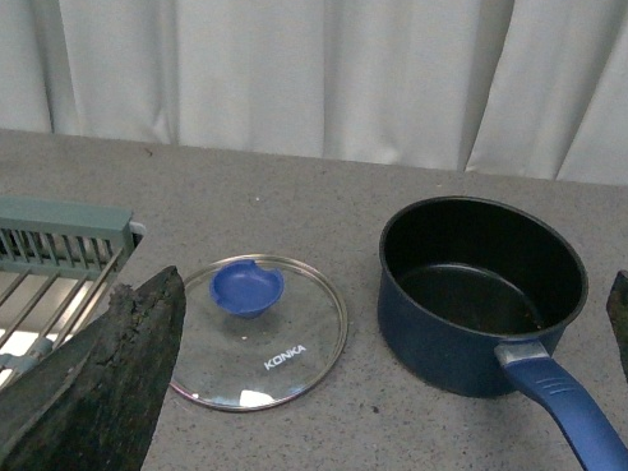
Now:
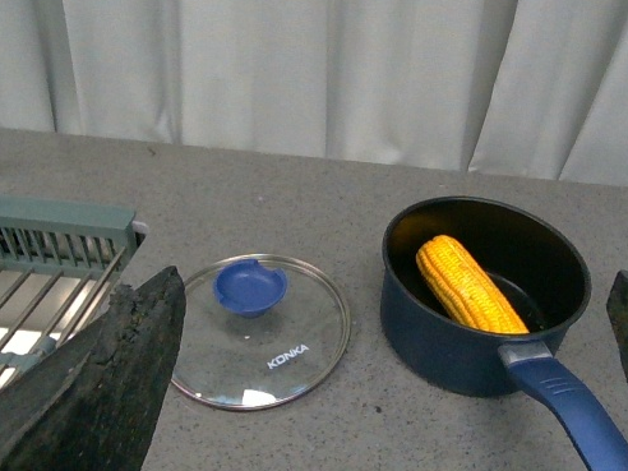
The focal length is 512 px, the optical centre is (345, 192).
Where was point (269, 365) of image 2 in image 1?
[266, 366]
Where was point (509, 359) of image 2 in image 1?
[506, 359]
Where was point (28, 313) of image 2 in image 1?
[25, 314]
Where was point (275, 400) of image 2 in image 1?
[271, 400]
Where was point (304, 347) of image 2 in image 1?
[301, 348]
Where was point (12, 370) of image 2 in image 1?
[8, 372]
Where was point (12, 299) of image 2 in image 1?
[9, 300]
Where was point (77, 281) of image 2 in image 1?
[74, 282]
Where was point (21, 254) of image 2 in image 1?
[18, 255]
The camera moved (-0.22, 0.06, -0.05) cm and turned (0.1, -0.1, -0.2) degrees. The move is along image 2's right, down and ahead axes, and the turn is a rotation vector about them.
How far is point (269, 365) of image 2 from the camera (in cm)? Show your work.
Match in image 1: (266, 366)
Lens distortion: small
Corrected for the turn = (266, 366) rotated by (-0.1, 0.1, 0.2) degrees = (266, 367)
Parallax in x = 266 - 269 = -3 px, too small to triangulate
Depth by eye ~ 42.2 cm
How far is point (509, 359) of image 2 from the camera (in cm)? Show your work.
Match in image 1: (506, 359)
Lens distortion: small
Corrected for the turn = (506, 359) rotated by (-0.1, 0.1, 0.2) degrees = (506, 361)
Parallax in x = 506 - 509 = -3 px, too small to triangulate
Depth by eye ~ 34.8 cm
